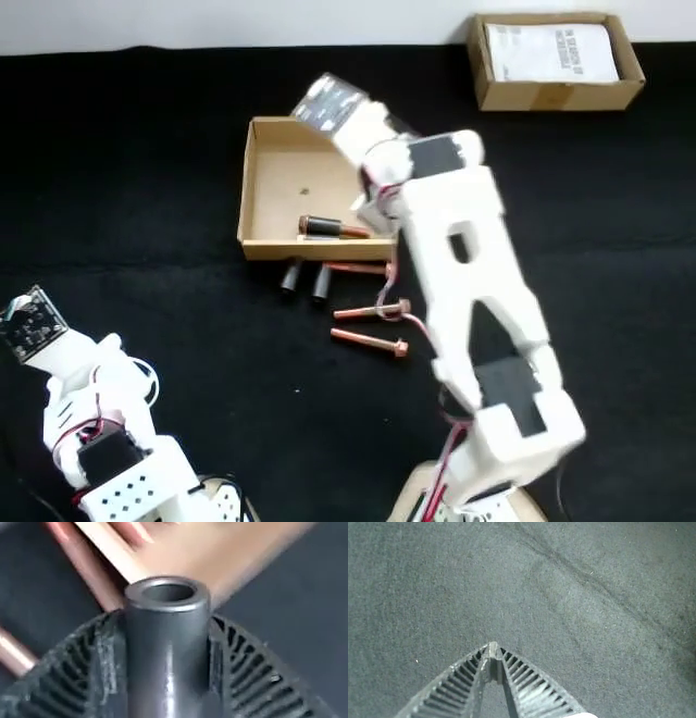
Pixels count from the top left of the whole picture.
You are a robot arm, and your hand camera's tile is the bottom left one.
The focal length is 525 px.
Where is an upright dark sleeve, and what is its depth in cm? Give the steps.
Pixel: (168, 681)
Opposite edges: (128, 666), (209, 662)
Apparent size = √((209 − 128)² + (666 − 662)²) = 81 px
Actual size ≈ 1.9 cm
Distance = focal length × actual size / apparent size = 525 × 1.9 / 81 = 12.3 cm
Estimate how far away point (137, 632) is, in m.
0.120
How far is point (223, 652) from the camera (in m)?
0.118
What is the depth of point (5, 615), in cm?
24.0
